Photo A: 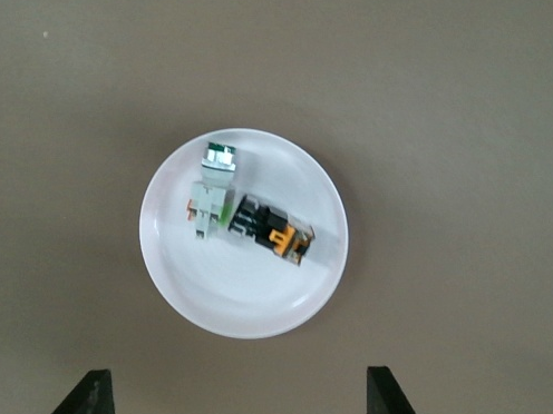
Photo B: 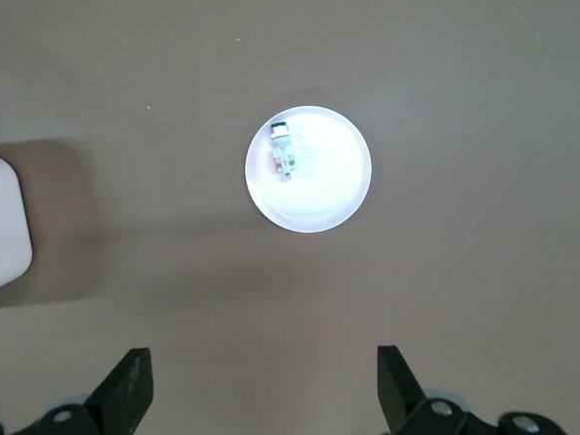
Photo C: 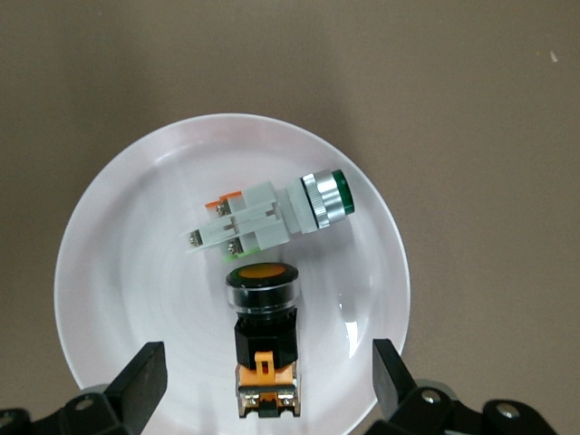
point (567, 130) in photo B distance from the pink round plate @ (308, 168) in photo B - 38.2 cm
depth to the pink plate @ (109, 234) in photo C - 19.6 cm
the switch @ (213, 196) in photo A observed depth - 35.1 cm
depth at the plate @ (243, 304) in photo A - 39.6 cm
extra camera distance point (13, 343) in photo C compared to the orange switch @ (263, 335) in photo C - 4.4 cm
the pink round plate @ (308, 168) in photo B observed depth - 57.5 cm
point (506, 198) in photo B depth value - 57.0 cm
